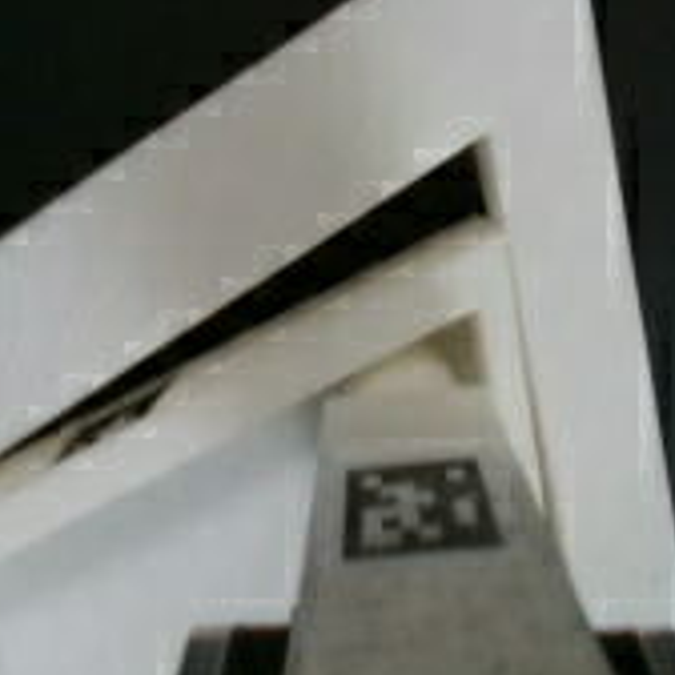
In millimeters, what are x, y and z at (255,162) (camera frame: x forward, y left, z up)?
(111, 14, 17)

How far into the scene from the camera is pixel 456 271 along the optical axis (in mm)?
102

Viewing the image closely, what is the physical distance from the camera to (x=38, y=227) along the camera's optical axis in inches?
4.53

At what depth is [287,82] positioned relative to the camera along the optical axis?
0.11 m

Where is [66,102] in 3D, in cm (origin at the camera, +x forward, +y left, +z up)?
(13.9, 5.7, 2.8)

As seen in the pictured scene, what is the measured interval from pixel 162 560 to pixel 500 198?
0.295 feet

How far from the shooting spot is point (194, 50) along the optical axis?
0.444 feet

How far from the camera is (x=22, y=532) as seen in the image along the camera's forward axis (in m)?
0.12

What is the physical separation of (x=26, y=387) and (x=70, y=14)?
4.6cm

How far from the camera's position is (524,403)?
114 mm

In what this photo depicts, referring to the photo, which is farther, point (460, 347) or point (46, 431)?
point (46, 431)

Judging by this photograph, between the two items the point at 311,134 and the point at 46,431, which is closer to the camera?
the point at 311,134

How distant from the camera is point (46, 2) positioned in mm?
136

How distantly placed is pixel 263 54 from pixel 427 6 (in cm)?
4.2

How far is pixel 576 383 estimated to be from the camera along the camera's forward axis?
11.3 centimetres

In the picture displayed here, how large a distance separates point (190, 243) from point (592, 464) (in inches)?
3.01

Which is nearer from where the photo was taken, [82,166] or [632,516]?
[632,516]

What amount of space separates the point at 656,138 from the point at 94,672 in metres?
0.14

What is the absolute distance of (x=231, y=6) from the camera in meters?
0.13

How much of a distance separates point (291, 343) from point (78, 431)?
0.154 ft

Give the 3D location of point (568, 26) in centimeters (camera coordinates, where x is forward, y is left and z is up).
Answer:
(10.5, -3.9, 3.0)
